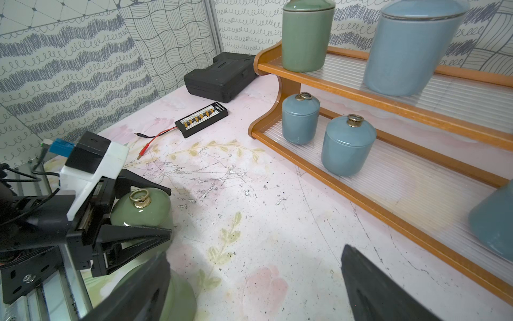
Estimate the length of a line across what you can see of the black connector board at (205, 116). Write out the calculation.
Actual span ≈ 14.0 cm
Edges: (180, 130), (224, 106)
Span in pixels = √((224 - 180)² + (130 - 106)²) = 50 px
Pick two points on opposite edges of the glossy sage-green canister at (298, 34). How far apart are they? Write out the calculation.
Actual span ≈ 7.5 cm
Edges: (281, 34), (329, 36)
Span in pixels = √((329 - 281)² + (36 - 34)²) = 48 px
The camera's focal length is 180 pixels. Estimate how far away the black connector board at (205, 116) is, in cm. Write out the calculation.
Distance = focal length · actual span / span in pixels = 180 · 14.0 / 50 = 50.4 cm
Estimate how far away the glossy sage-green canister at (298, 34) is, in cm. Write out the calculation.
Distance = focal length · actual span / span in pixels = 180 · 7.5 / 48 = 28.1 cm
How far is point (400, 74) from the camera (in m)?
0.22
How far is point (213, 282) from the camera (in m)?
0.26
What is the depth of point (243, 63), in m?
0.63
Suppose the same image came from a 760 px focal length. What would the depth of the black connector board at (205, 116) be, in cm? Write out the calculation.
Distance = focal length · actual span / span in pixels = 760 · 14.0 / 50 = 212.8 cm
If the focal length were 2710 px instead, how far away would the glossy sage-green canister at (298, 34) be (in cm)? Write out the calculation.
Distance = focal length · actual span / span in pixels = 2710 · 7.5 / 48 = 423.4 cm
